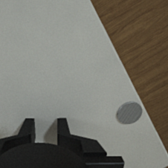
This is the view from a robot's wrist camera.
- Estimate the distance that separates the coin near column 129, row 112 and pixel column 29, row 121. Reply in plain English.
- The distance from the coin near column 129, row 112 to pixel column 29, row 121 is 8.6 centimetres.
- If I drew a straight line from pixel column 146, row 43 to pixel column 153, row 111, how long would it be? Reply in plain English.
- Pixel column 146, row 43 and pixel column 153, row 111 sit about 51.8 centimetres from each other.
- Quick one: depth of pixel column 29, row 121? Reply in plain English.
- Pixel column 29, row 121 lies at roughly 13.0 centimetres from the camera.
- From the camera's point of view, is the coin near column 129, row 112 or pixel column 140, row 4 farther away? Reply in plain English.
- Of pixel column 140, row 4 and the coin near column 129, row 112, the camera is farther from pixel column 140, row 4.
- How far into the scene is pixel column 65, row 12, counting from the camera? Reply in plain English.
- Pixel column 65, row 12 is at a depth of 11.2 centimetres.
- Give the depth of pixel column 137, row 3 relative to the camera. Reply in plain English.
- The depth of pixel column 137, row 3 is 99.7 centimetres.
- Which is the far one, pixel column 153, row 111 or pixel column 109, row 135? Reply in plain English.
- Between pixel column 153, row 111 and pixel column 109, row 135, the object deeper in the scene is pixel column 153, row 111.
- Estimate the camera's range to pixel column 146, row 43. Reply in plain English.
- In this image, the depth of pixel column 146, row 43 is roughly 109.9 centimetres.
